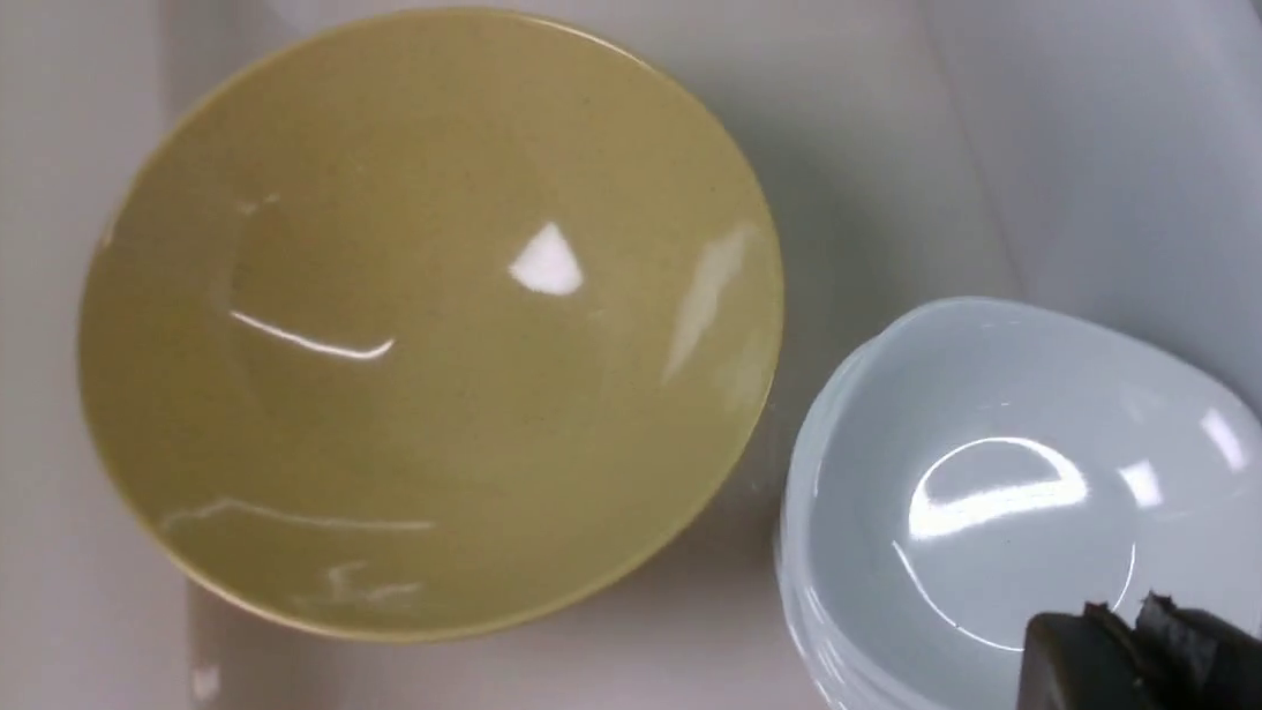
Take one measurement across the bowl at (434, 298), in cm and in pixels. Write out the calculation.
Physical span ≈ 22.1 cm
Edges: (107, 469), (754, 181)
Span in pixels = sqrt((754 - 107)^2 + (469 - 181)^2) = 708 px
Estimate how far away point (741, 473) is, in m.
0.400
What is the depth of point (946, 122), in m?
0.463
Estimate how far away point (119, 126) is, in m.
0.437
